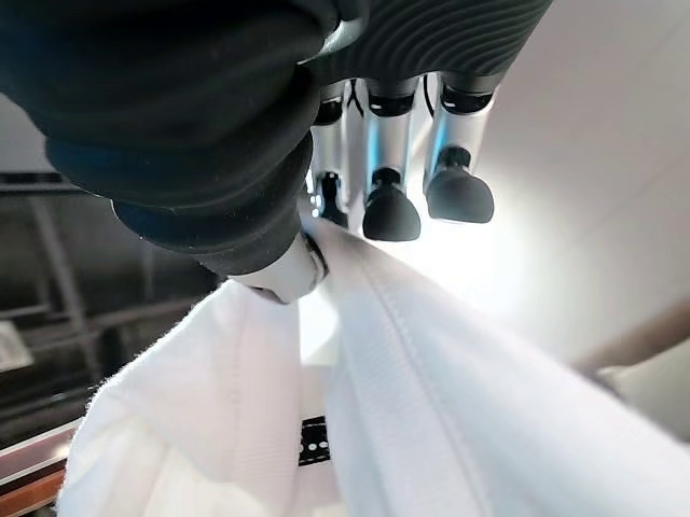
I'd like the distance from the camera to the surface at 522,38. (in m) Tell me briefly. Seen from the camera, the surface at 522,38 lies at a depth of 0.078 meters.
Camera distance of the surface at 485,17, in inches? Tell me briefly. Along the camera's viewing axis, the surface at 485,17 is 2.9 inches out.
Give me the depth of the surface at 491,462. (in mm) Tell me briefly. Looking through the camera, the surface at 491,462 is about 81 millimeters away.
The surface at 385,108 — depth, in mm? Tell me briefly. The estimated depth of the surface at 385,108 from the camera is 122 millimeters.
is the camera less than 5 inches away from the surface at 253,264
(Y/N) Y
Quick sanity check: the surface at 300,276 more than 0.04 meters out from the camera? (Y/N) Y
